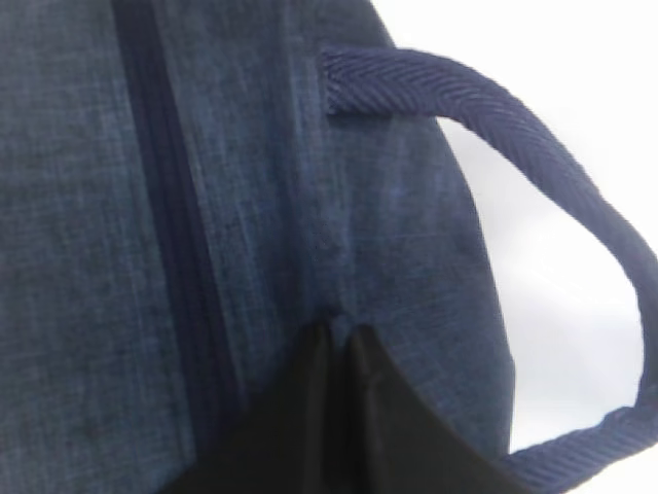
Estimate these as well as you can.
### So how far away from us is point (265, 428) in this picture? Use cm. Digits only.
7.6

### point (57, 199) further than 20 centimetres from cam
Answer yes or no.
no

### What distance separates point (313, 389) from point (265, 428)? Use cm. Digits only.
1.3

### is point (409, 284) more distant from the lens than point (313, 389)
Answer yes or no.
yes

### Would you say point (248, 319) lies more than 5 centimetres from where the camera is? Answer yes or no.
yes

### Report the depth value at point (385, 244). Use cm. Digits only.
12.7

### Estimate how far from the lens point (340, 372) is. Use cm. Digits only.
10.7

